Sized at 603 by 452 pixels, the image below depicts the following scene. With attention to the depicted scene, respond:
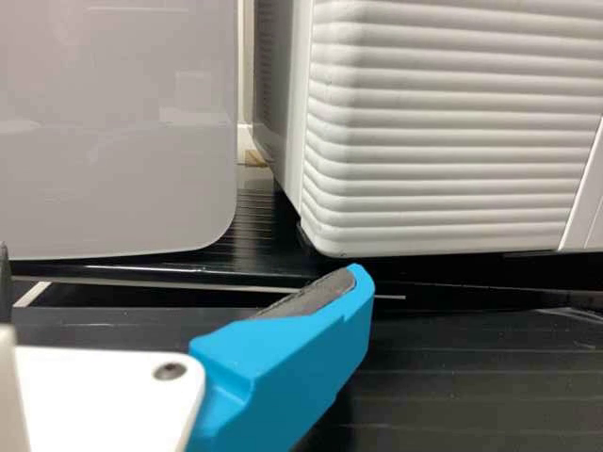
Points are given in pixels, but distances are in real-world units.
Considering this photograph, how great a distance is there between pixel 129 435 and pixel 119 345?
190 mm

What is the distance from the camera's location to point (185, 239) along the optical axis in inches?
11.30

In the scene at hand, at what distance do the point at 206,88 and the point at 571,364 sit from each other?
0.854ft

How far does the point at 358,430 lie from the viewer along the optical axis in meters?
0.188

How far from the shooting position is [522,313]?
0.952ft

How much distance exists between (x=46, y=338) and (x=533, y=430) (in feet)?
0.827

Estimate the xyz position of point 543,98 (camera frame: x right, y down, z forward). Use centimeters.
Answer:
(13.0, -6.8, 23.0)

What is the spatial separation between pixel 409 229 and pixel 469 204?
38 mm

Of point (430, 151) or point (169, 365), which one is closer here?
point (169, 365)

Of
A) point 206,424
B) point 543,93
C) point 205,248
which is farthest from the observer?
point 205,248

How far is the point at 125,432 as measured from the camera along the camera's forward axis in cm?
6.3

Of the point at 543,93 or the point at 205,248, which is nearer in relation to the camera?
the point at 543,93

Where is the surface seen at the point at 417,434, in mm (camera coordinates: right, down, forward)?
(51, 92, 189)

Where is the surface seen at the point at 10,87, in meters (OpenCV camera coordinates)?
(-0.155, -0.074, 0.227)

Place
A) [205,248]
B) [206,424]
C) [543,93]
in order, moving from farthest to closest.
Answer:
[205,248], [543,93], [206,424]

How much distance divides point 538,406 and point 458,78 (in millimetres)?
168

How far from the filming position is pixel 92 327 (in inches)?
9.69

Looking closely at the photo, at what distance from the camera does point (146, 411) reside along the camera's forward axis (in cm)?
6.7

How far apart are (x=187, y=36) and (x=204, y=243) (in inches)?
5.11

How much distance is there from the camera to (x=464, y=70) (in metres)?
0.218

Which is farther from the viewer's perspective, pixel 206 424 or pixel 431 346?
pixel 431 346

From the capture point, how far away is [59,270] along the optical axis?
0.283 m

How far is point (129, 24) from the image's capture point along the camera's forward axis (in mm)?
224
